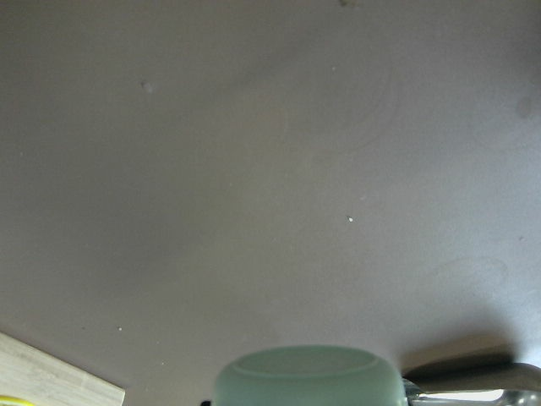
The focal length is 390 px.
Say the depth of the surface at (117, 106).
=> about 186 mm
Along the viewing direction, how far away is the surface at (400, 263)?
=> about 279 mm
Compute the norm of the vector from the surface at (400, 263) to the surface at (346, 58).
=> about 160 mm
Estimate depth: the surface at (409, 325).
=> about 336 mm
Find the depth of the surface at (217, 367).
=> about 365 mm
